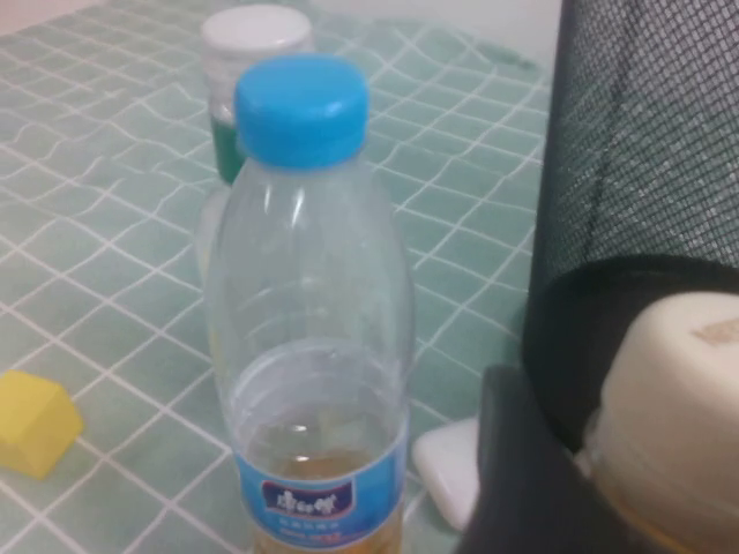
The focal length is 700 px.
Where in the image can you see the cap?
(681,404)

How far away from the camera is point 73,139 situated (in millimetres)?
675

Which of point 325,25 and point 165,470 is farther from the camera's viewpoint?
point 325,25

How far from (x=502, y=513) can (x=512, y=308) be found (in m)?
0.415

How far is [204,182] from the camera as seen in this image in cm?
62.7

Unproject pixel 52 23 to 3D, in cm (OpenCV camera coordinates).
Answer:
(-41.1, -35.1, 92.2)

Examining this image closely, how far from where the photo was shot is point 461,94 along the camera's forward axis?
748 millimetres

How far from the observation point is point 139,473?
0.381 m

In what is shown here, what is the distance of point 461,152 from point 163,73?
36.5 cm

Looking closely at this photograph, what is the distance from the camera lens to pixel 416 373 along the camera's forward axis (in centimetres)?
43.3

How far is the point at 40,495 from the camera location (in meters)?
0.363

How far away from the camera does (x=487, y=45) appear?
75.9 cm

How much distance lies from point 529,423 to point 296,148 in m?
0.093

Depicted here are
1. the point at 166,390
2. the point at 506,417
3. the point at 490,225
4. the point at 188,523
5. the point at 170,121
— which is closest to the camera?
the point at 506,417

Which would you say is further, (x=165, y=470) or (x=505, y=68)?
(x=505, y=68)

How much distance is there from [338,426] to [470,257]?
33.7cm

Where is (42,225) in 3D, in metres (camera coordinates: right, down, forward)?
(-0.264, -0.054, 0.574)

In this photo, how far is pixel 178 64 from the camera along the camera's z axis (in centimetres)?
82.3
